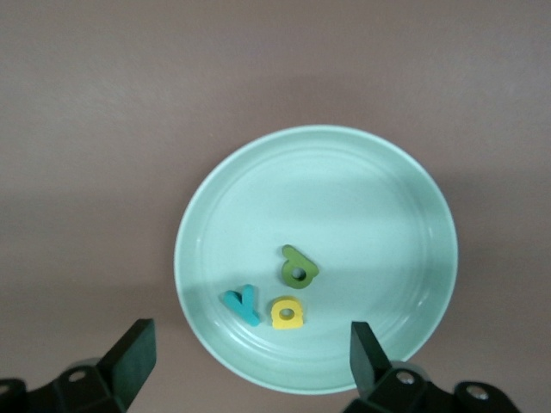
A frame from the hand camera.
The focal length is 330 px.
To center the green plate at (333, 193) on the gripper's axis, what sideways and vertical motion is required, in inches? Right by 2.1 in and up by 2.4 in.
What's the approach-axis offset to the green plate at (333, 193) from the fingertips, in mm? Roughly 86 mm.
